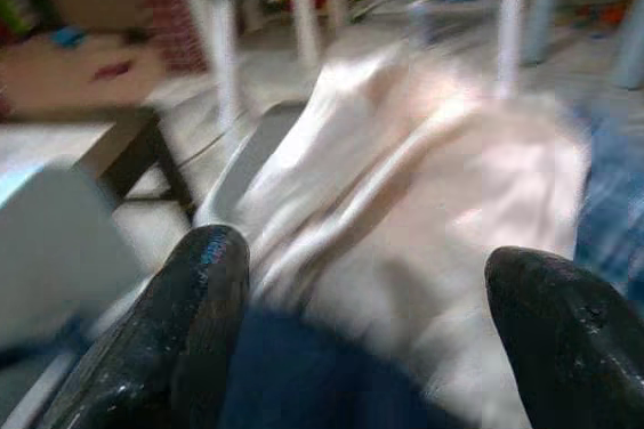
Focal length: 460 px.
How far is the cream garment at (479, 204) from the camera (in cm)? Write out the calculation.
Real span: about 12.5 cm
Endpoints: (384, 355), (544, 102)
Apparent span = sqrt((544 - 384)^2 + (355 - 102)^2) = 299 px
Depth = focal length * real span / apparent span = 460 * 12.5 / 299 = 19.2 cm
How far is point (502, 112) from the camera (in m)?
0.183
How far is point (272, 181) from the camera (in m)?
0.206
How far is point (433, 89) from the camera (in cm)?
18.9
